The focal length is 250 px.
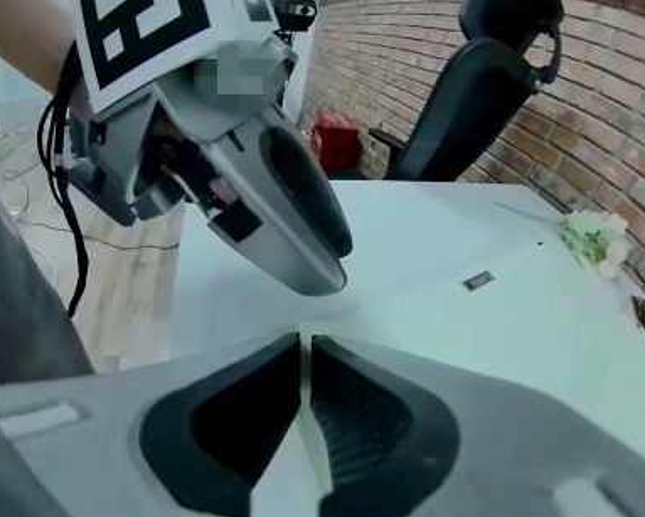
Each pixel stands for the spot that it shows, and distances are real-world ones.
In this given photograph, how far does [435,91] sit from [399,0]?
114.1cm

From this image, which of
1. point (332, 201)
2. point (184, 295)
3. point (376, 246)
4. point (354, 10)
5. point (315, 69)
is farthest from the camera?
point (315, 69)

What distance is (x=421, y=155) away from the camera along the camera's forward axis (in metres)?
0.378

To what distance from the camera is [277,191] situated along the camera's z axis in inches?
4.64

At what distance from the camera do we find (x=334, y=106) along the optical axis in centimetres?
163.3

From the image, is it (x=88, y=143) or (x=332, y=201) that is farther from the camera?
(x=332, y=201)

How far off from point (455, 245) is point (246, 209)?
0.291 m

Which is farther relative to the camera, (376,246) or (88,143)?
(376,246)

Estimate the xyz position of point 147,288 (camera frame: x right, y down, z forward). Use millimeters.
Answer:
(-802, 167, 1049)

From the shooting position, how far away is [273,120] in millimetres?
134

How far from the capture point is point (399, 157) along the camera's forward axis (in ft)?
1.307

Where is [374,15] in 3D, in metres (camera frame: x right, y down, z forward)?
(0.309, -1.312, 1.001)

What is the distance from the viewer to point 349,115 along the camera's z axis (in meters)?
1.460

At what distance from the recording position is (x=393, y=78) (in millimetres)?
1015

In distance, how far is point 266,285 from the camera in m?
0.229

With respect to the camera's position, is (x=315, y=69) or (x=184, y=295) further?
(x=315, y=69)

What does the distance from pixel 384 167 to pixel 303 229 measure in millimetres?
1211

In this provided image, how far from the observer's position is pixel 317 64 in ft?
5.865

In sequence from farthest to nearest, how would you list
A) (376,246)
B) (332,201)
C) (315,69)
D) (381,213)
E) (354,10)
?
(315,69), (354,10), (381,213), (376,246), (332,201)

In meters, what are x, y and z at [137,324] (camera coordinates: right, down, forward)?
(-0.764, 0.303, 0.930)

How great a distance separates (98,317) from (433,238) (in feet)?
4.184

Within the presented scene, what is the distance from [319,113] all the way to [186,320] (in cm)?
163.2

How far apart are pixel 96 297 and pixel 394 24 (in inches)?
75.90
